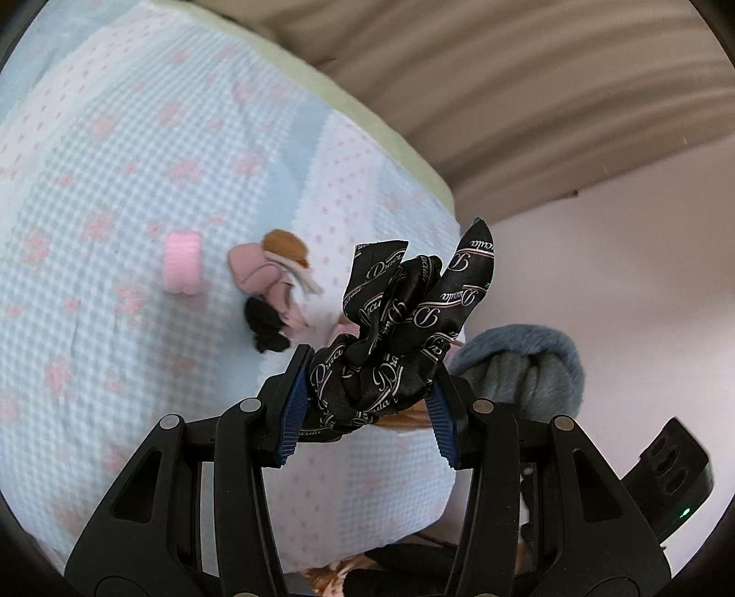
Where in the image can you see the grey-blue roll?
(528, 368)

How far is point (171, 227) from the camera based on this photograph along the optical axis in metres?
0.306

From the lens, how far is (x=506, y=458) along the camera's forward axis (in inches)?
2.12

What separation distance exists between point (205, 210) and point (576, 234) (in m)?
0.993

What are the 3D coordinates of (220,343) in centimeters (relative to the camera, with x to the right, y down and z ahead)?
(-19.6, 8.2, 33.4)

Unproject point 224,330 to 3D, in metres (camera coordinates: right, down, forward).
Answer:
(-0.193, 0.066, 0.342)

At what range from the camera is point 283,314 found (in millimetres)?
380

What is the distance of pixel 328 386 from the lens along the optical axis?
97 millimetres

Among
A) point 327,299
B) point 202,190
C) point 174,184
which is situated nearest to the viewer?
point 174,184

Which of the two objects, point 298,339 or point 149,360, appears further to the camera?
point 298,339

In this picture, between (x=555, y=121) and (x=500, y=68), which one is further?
(x=555, y=121)

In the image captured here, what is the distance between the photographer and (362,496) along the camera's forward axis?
41.3 cm

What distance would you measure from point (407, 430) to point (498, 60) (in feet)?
2.849

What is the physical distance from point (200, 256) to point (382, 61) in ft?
2.145

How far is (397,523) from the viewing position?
45.4 cm

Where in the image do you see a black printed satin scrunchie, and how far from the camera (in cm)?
(404, 335), 9.6 cm

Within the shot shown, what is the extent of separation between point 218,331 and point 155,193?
0.212m

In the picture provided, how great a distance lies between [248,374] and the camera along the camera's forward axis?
1.157 feet

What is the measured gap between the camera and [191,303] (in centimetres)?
31.4
